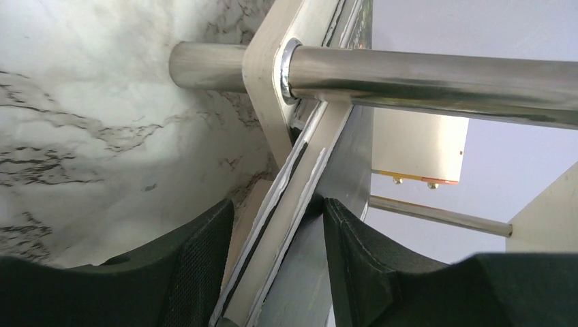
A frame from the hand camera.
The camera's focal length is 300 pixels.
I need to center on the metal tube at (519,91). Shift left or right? right
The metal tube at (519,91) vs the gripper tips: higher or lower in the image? higher
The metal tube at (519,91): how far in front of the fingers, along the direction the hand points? 0.9 cm
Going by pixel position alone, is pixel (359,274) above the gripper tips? no
